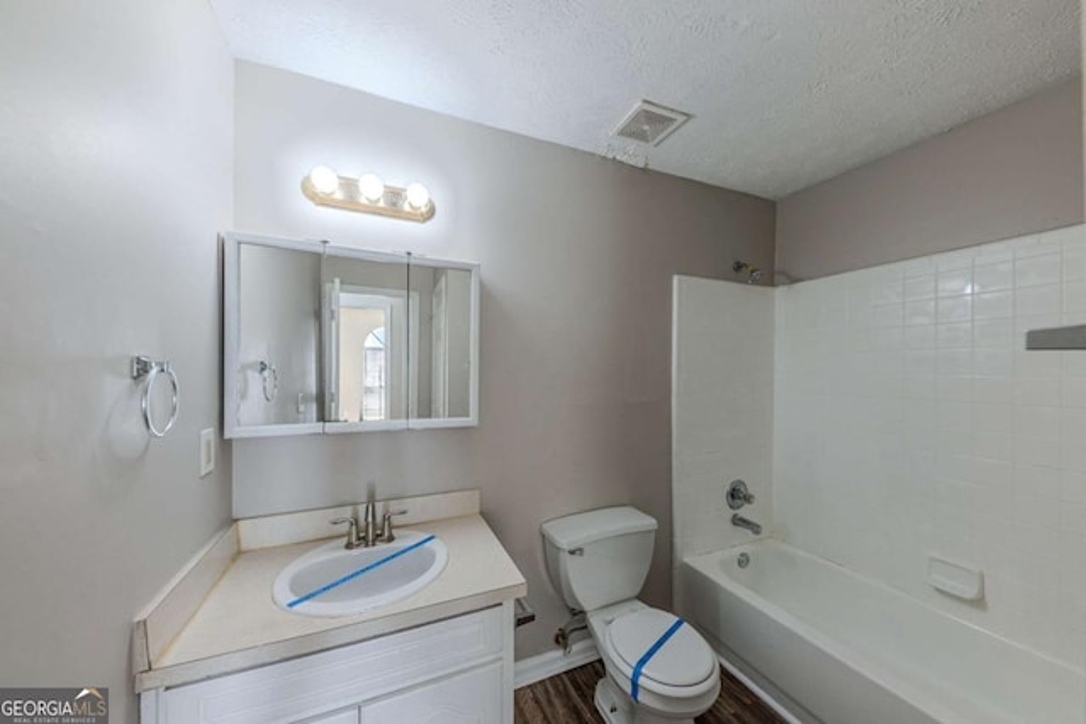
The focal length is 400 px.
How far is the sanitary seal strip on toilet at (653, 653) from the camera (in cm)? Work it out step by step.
Endpoints: (680, 617), (632, 699)
Actual span ≈ 33.0 cm
Apparent span = √((680 - 632)² + (699 - 617)²) = 95 px
Depth = focal length · actual span / apparent span = 400 · 33.0 / 95 = 138.9 cm
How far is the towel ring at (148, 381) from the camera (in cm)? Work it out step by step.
Endpoints: (141, 355), (163, 437)
Actual span ≈ 17.7 cm
Apparent span = √((163 - 141)² + (437 - 355)²) = 85 px
Depth = focal length · actual span / apparent span = 400 · 17.7 / 85 = 83.3 cm
